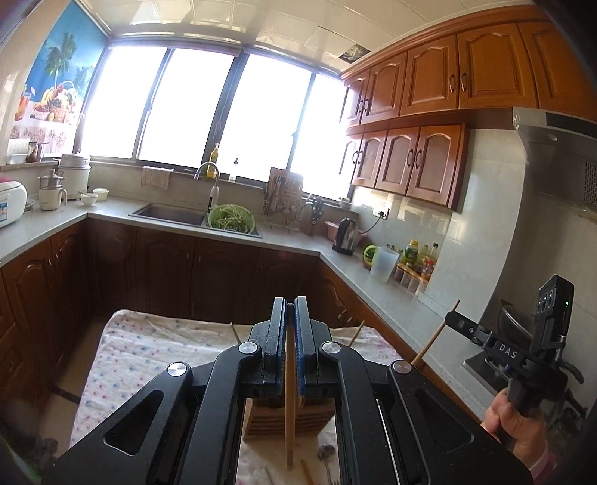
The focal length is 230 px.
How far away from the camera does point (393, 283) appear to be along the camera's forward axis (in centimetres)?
115.9

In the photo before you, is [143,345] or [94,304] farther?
[94,304]

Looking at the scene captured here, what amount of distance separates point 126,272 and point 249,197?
1.04 meters

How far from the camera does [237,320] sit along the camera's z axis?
1372 millimetres

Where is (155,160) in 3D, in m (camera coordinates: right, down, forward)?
(-1.170, -0.689, 1.558)

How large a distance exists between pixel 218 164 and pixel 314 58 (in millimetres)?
1266

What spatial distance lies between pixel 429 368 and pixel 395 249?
92.8cm

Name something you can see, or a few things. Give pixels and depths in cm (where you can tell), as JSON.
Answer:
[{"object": "wooden utensil holder", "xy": [268, 423], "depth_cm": 26.5}, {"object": "green colander", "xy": [231, 222], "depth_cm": 140.6}, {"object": "sink", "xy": [167, 214]}, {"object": "spoon", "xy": [324, 453]}, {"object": "kettle", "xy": [346, 240], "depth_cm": 148.1}, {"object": "grey counter", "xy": [361, 271], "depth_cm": 120.9}]

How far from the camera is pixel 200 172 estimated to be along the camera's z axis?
61.83 inches

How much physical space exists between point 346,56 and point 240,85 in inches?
36.16

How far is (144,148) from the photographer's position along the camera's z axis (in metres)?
1.49

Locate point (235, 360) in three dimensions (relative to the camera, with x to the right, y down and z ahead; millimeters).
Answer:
(-21, 40, 70)

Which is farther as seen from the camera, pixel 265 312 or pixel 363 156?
pixel 363 156

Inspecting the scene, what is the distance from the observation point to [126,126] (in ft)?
4.46

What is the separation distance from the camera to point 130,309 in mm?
1122

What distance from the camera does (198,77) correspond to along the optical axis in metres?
1.44

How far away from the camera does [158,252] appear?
109.3 centimetres

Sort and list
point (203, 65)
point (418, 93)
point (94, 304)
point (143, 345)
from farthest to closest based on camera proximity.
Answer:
point (203, 65), point (94, 304), point (418, 93), point (143, 345)
